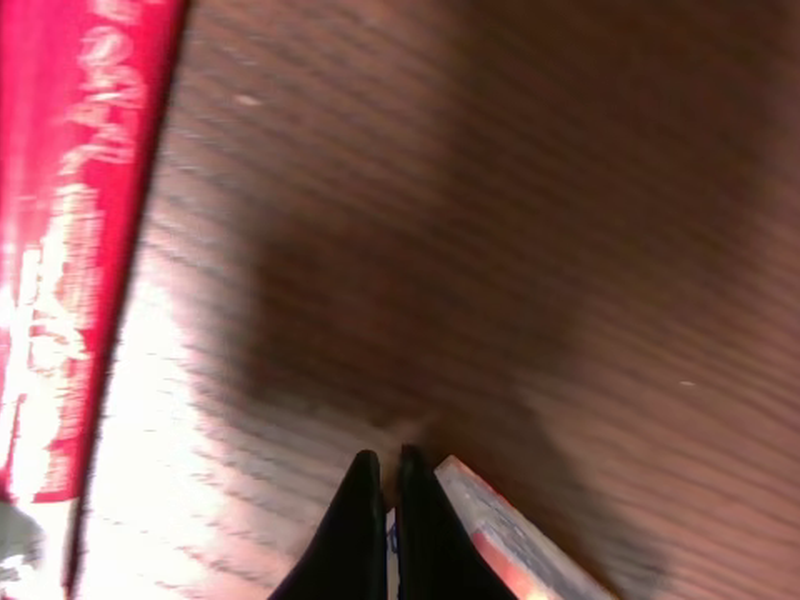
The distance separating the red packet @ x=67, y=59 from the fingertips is 3 inches.
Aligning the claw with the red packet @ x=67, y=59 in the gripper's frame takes 2 inches left and 3 inches up.
